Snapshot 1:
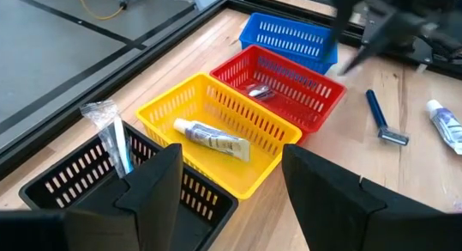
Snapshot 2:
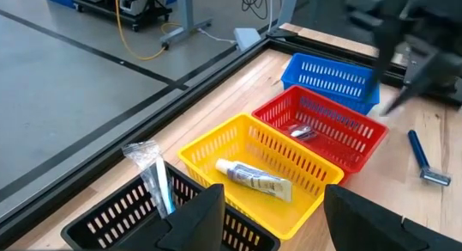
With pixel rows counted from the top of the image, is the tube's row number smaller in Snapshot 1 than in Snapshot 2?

yes

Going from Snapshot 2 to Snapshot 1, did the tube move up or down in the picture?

up

